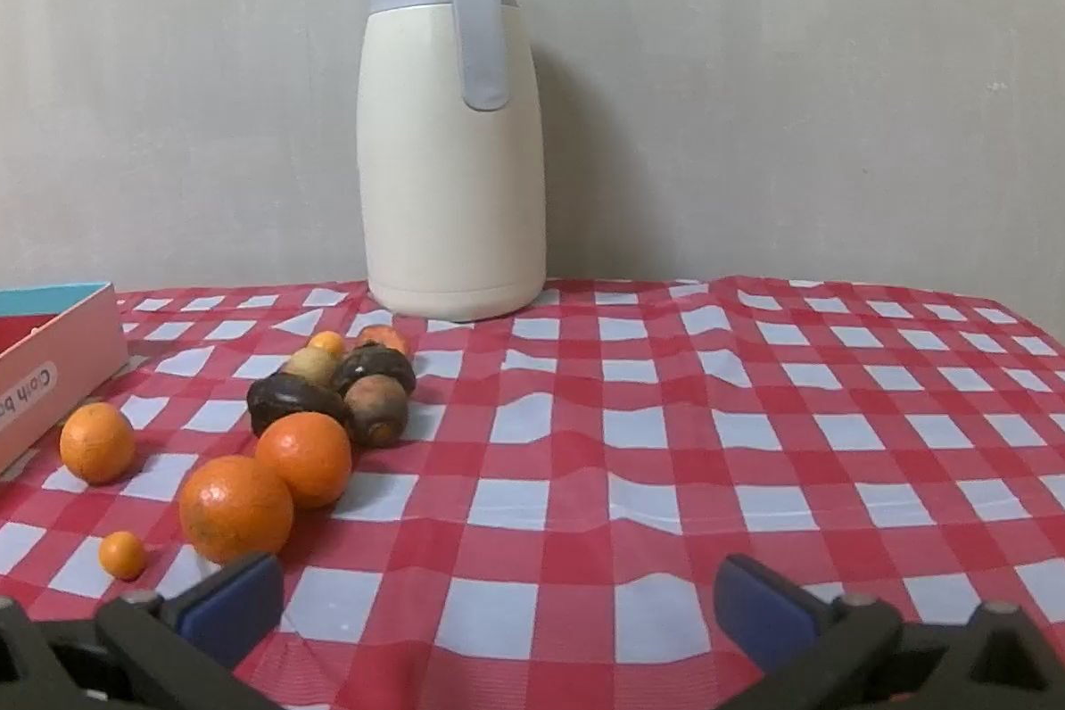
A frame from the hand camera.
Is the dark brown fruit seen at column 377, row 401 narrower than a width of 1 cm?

no

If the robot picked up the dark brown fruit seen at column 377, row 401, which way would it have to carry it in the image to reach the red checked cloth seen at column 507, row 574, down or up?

down

